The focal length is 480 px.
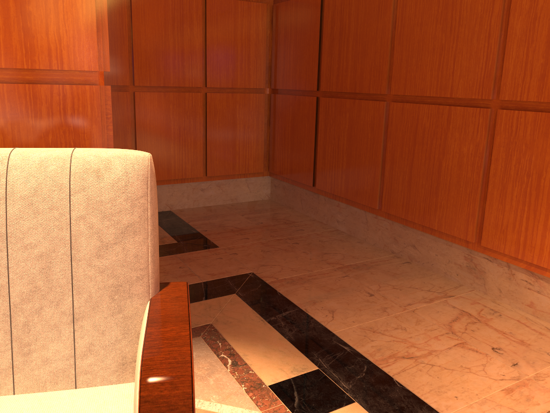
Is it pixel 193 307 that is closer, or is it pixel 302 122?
pixel 193 307

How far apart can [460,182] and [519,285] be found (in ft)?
2.07

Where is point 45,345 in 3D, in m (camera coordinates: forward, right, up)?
(1.19, -0.58, -0.40)

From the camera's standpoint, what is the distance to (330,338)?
7.23ft

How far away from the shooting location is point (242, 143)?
14.7 ft

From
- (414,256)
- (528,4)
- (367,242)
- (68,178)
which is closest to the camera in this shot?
(68,178)

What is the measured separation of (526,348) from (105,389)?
6.08ft

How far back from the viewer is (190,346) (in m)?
1.01

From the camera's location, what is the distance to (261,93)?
4.50 m

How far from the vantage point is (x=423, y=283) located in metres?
2.85

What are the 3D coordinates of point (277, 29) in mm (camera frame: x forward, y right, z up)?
(4316, 22, 1432)

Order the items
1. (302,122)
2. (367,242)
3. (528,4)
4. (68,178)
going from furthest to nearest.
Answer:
(302,122) → (367,242) → (528,4) → (68,178)

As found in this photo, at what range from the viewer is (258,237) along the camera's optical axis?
11.8 ft

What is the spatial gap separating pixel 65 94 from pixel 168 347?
1045mm

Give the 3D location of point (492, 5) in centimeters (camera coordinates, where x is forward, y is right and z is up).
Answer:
(247, 113, 94)

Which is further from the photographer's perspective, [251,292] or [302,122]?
[302,122]

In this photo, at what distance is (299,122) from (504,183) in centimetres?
199

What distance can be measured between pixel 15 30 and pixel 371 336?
1.89 m

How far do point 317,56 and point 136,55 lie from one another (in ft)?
4.80

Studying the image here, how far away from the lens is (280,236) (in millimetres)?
3638

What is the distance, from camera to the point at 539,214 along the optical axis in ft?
7.71

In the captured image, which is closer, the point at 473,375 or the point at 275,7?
the point at 473,375

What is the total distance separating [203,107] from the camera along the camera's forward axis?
424 cm
